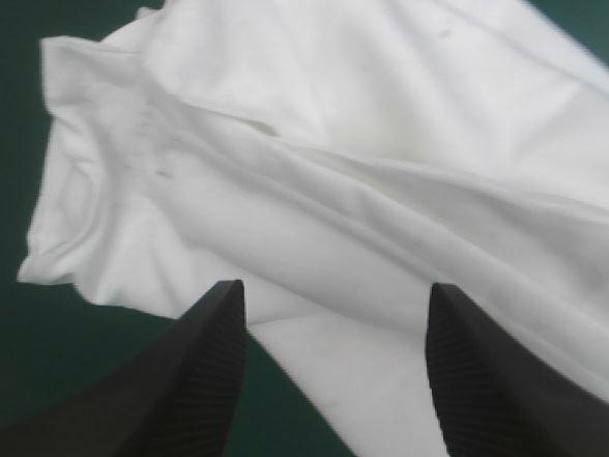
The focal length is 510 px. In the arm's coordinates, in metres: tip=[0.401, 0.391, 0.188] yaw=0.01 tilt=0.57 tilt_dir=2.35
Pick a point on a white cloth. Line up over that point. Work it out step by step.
White cloth: at (337, 135)
Spot straight below the gripper: (424, 275)
Offset right in the picture ≈ -0.038 m
Offset up in the picture ≈ 0.056 m
Picture right, in the arm's axes = (cos(yaw), sin(yaw)) = (cos(0.01), sin(0.01)) = (1.000, 0.010)
Picture up, in the arm's axes = (-sin(yaw), cos(yaw)) = (-0.010, 1.000)
Move = offset right × picture right + offset up × picture up = -0.038 × (1.000, 0.010) + 0.056 × (-0.010, 1.000) = (-0.039, 0.056) m
Target = tip + move = (0.401, 0.391) + (-0.039, 0.056) = (0.362, 0.447) m
Length of the move = √((-0.039)² + 0.056²) = 0.068 m
Already lined up (within 0.02 m)? 0.068 ≥ 0.02, so no
